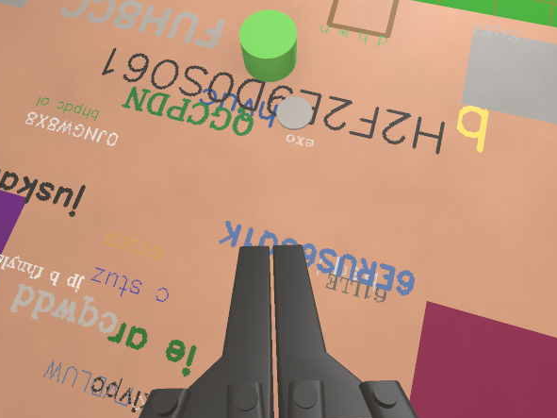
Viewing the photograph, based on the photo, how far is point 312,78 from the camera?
23.5 cm

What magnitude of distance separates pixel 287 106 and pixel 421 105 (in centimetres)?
8.6

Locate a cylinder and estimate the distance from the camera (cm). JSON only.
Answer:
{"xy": [269, 45], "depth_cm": 21.5}

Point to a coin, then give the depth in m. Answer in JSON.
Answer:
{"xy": [294, 113], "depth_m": 0.227}

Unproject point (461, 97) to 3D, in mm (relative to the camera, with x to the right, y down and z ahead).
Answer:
(117, -71, 228)

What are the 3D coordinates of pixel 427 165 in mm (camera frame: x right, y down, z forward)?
(91, -27, 217)

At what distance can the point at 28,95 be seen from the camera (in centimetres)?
24.0

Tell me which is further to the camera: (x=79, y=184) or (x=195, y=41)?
(x=195, y=41)

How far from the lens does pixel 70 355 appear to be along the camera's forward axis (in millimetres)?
198

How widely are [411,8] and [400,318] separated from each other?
207 mm

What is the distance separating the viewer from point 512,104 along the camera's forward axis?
0.23 meters

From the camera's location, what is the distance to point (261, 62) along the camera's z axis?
21.7cm

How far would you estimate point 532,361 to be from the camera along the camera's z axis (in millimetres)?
189

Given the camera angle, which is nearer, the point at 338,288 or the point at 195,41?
the point at 338,288

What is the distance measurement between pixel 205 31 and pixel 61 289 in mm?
192

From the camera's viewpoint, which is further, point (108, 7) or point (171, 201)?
point (108, 7)

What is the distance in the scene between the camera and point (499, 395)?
186 mm

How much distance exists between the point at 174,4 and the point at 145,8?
0.02 m

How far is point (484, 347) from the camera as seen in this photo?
0.19m
